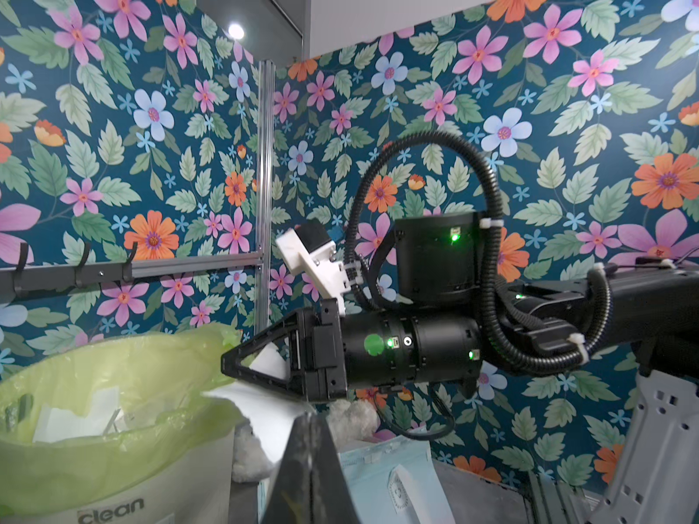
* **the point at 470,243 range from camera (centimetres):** 22.4
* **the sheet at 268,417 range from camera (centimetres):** 20.7
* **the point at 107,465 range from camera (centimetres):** 22.3
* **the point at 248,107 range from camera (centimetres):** 81.3
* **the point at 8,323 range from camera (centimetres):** 38.4
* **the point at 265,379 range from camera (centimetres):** 21.7
